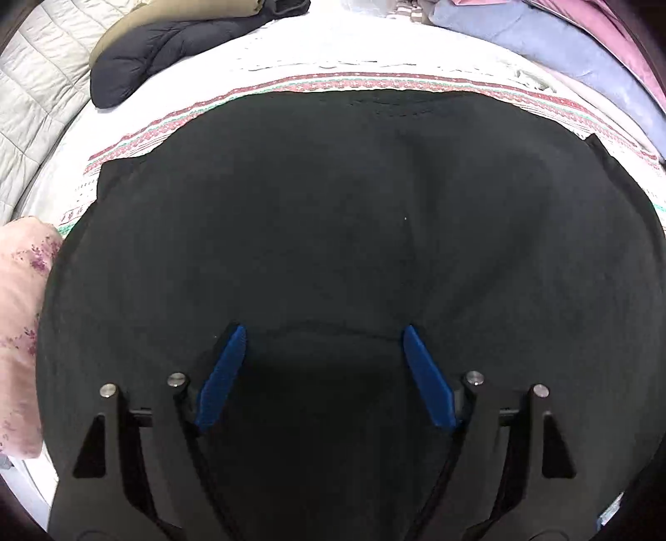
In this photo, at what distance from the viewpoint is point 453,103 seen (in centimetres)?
15.7

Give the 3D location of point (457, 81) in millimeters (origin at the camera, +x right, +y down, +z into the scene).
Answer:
(151, -206, 203)

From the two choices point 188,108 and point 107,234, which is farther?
point 188,108

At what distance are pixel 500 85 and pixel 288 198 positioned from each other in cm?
30.2

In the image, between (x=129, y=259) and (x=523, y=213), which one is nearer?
(x=523, y=213)

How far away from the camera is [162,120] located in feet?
0.805

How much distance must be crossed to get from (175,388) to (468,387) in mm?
98

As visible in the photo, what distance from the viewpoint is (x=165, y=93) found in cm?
28.6

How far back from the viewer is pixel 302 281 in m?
0.126

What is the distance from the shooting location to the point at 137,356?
4.71 inches

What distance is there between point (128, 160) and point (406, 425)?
0.316 metres

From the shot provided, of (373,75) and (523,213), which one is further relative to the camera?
(373,75)

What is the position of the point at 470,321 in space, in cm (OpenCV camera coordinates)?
(7.2, 2.8, 10.8)

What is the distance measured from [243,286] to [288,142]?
0.335 ft

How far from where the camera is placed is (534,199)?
0.401 ft

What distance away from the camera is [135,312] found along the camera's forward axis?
0.131 m

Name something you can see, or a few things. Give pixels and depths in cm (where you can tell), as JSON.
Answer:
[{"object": "pink floral cloth", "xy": [21, 312]}, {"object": "grey quilted cover", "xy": [33, 104]}, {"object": "large black garment", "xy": [333, 207], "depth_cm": 13.9}]

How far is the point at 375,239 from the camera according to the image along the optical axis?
129mm
